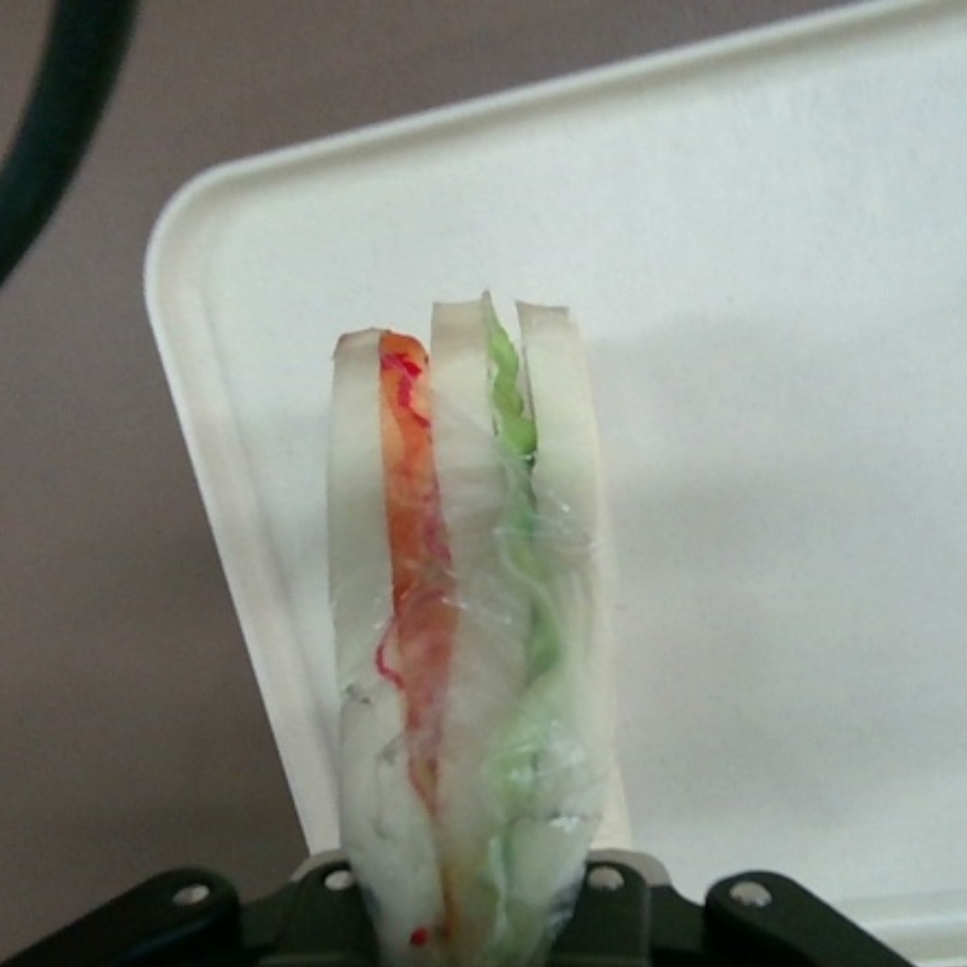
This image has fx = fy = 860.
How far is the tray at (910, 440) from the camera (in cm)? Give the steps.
True size ≈ 24.1 cm
Edges: (703, 42), (703, 886)
Apparent size = 886 − 42 = 844 px
Distance from the camera = focal length × true size / apparent size = 860 × 24.1 / 844 = 24.6 cm
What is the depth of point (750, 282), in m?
0.224
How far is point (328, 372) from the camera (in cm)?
24.3
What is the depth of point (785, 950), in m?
0.101
